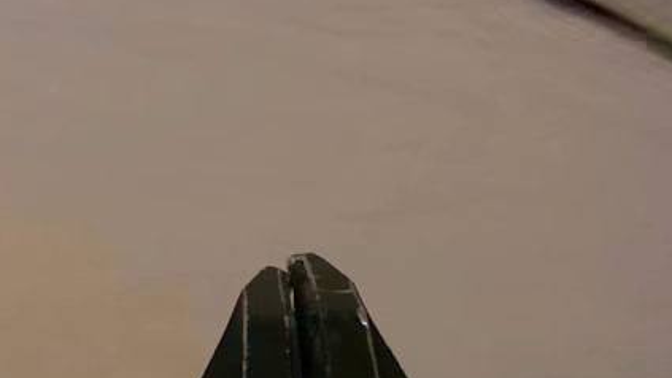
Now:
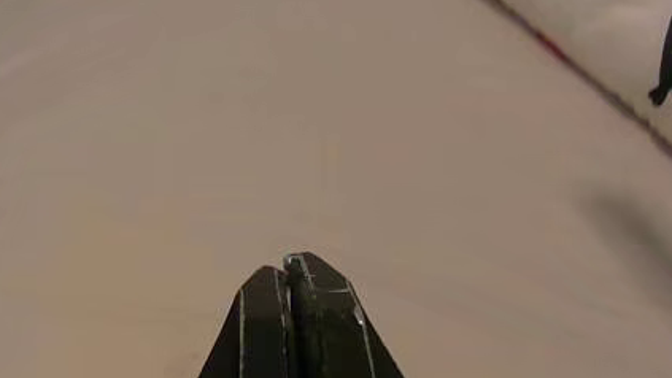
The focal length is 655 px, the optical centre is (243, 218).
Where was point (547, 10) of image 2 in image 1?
out of view
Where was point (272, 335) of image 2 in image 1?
on the gripper
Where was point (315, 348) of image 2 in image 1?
on the gripper
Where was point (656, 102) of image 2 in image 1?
out of view
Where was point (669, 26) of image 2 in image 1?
out of view
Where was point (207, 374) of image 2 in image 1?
on the gripper
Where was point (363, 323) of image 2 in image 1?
on the gripper
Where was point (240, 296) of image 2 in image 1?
on the gripper
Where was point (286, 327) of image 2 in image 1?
on the gripper
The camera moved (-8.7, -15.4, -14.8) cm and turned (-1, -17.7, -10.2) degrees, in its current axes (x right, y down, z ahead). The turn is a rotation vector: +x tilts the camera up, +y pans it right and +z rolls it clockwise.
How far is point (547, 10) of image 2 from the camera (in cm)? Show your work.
In image 1: out of view, so can't triangulate
Estimated depth ≈ 64.3 cm
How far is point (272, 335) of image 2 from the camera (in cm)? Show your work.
In image 1: it moves with the camera, so can't triangulate
Estimated depth ≈ 8.2 cm
